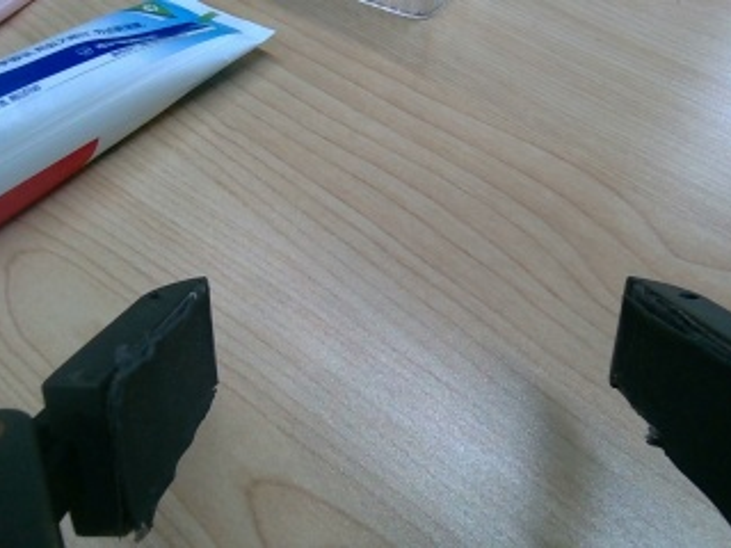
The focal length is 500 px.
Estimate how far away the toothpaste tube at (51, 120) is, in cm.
14.8
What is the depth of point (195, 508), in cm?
10.8
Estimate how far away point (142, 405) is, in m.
0.069
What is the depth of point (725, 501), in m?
0.067
